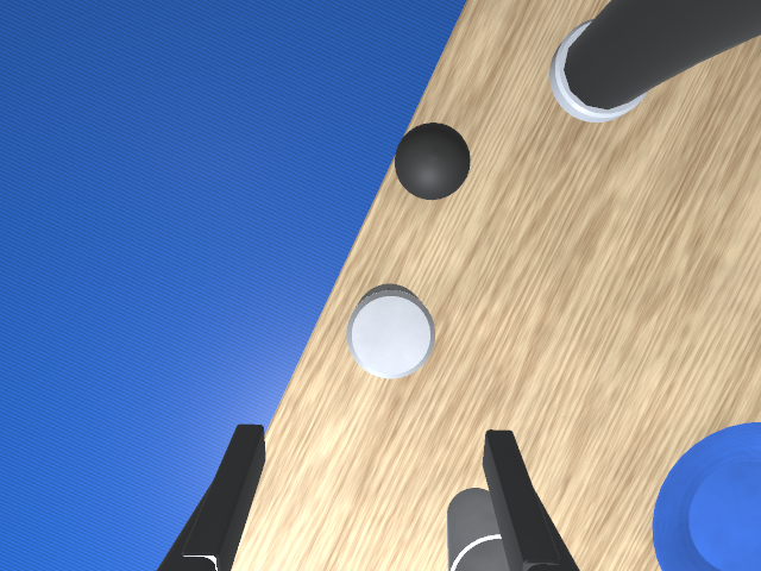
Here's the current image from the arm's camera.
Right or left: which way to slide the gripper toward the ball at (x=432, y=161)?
I'm going with right.
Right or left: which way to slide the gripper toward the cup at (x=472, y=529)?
I'm going with right.
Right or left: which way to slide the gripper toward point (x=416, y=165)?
I'm going with right.
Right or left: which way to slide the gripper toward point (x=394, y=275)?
I'm going with right.
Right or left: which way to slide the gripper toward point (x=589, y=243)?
I'm going with right.
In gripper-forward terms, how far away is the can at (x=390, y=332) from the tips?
Roughly 24.0 cm.
